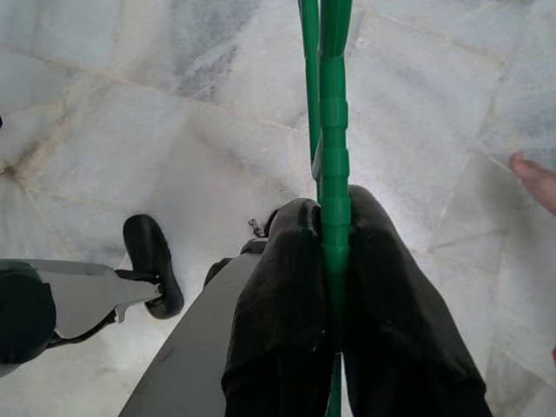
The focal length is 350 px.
Pixel (505, 196) is at a depth of 0.650 meters.
Comparing pixel (203, 227) and pixel (43, 347), the smaller distance from the camera belongs to pixel (43, 347).
A straight line from pixel (43, 347) to pixel (86, 204) would be 0.371 meters long.
